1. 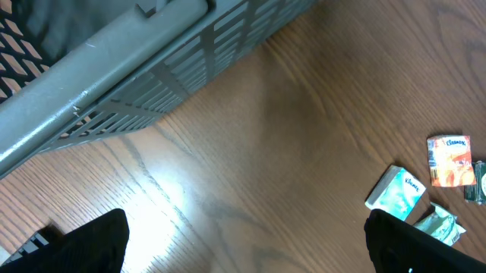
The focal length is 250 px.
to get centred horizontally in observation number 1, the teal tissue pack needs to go left.
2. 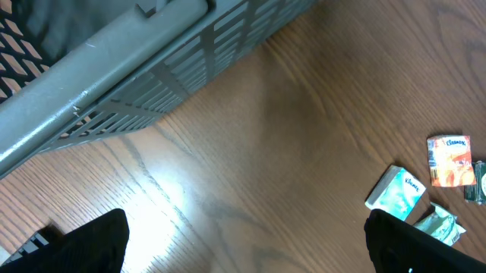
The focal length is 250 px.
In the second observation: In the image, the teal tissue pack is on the right.
